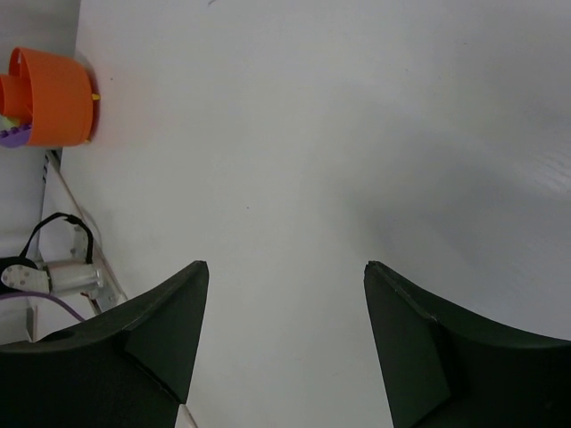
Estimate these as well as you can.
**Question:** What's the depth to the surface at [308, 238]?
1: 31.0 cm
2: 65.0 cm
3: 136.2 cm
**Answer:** 1

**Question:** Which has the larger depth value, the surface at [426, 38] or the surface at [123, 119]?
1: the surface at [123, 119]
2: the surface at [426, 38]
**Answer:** 1

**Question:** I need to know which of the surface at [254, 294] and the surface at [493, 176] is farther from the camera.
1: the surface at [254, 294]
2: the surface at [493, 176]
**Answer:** 1

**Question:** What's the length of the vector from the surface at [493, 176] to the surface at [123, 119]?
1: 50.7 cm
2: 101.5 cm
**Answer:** 1

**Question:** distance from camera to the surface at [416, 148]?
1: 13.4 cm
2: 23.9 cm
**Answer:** 2

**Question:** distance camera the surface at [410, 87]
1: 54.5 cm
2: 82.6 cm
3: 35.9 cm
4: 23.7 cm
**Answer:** 4

